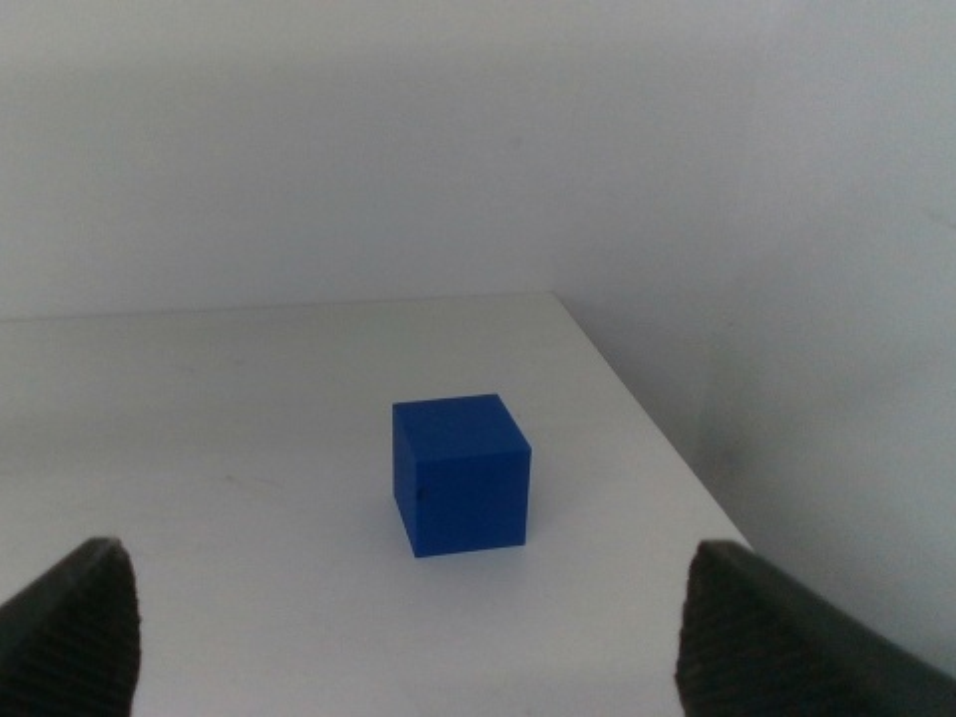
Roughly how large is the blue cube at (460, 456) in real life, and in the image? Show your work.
True size: about 6.8 cm
Endpoints: (455, 399), (470, 550)
Size in the image = sqrt((470 - 455)^2 + (550 - 399)^2) = 152 px
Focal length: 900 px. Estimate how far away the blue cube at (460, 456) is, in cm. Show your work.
Depth = focal length * true size / size in the image = 900 * 6.8 / 152 = 40.3 cm
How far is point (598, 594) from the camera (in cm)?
37.8
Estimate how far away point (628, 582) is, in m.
0.384
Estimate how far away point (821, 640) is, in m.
0.089
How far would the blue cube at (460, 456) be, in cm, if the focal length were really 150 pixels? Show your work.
Depth = focal length * true size / size in the image = 150 * 6.8 / 152 = 6.7 cm
